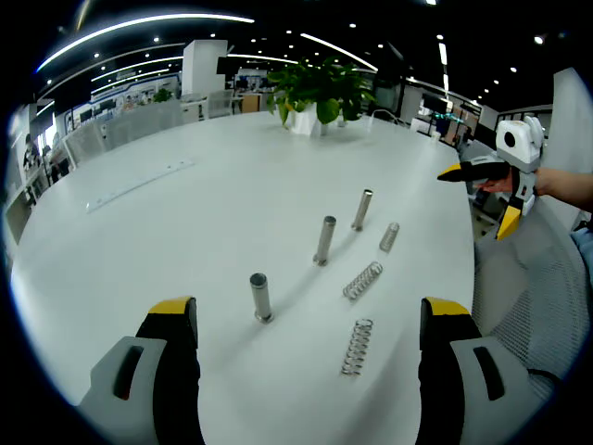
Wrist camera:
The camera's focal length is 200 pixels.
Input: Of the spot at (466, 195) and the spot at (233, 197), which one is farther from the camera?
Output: spot at (466, 195)
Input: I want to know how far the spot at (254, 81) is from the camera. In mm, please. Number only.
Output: 4688
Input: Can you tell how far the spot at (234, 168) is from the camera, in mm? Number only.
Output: 381
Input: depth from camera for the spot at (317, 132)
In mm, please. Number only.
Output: 641
